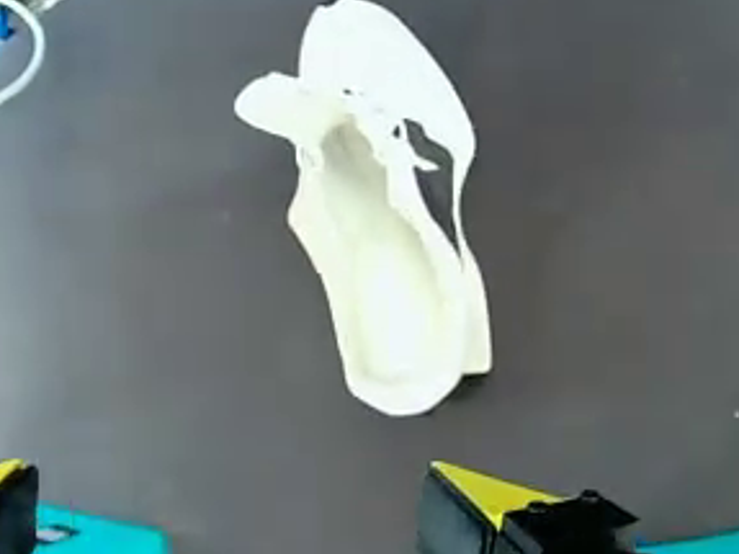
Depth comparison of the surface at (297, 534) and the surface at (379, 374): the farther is the surface at (297, 534).
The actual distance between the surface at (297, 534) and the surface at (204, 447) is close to 0.118 metres.
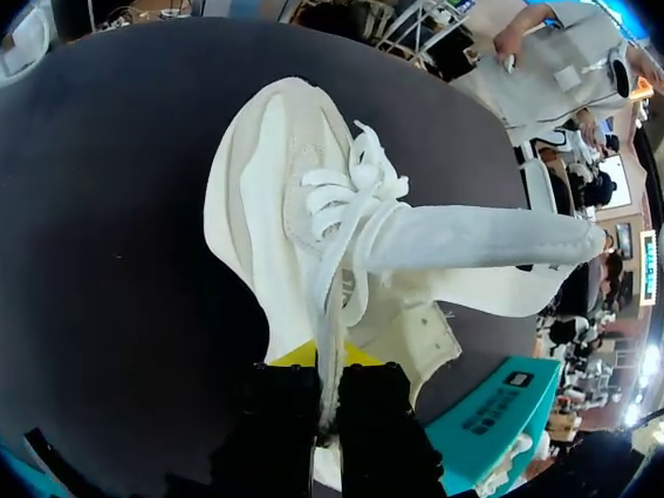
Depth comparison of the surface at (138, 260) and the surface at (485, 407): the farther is the surface at (485, 407).
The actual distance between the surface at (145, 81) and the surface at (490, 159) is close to 0.650 metres.
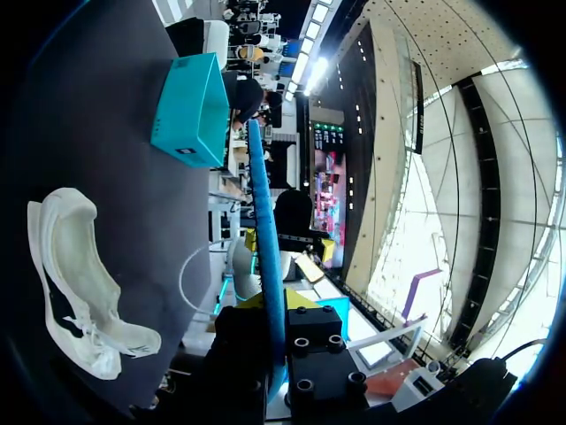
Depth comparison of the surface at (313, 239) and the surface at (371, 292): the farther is the surface at (371, 292).
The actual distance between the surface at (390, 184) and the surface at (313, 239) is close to 5.919 metres.
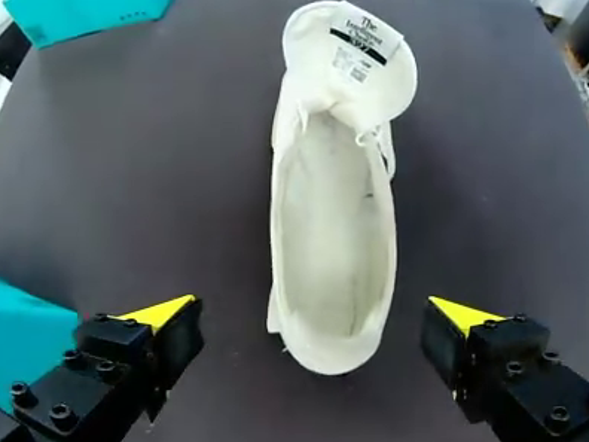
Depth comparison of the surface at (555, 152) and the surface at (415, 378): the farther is the surface at (555, 152).
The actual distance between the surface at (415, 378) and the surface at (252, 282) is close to 0.171 metres.
